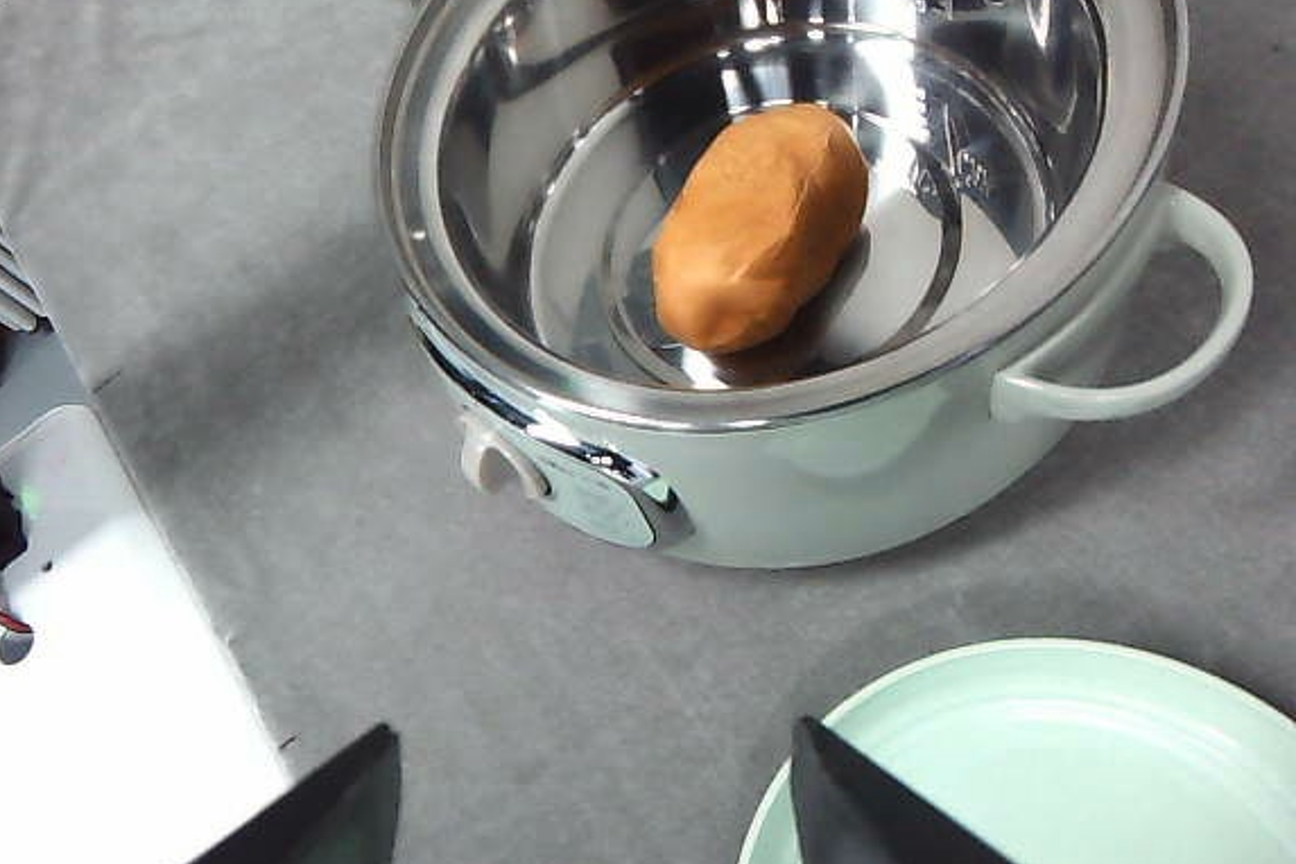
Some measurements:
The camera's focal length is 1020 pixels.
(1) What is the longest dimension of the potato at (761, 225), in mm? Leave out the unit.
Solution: 90
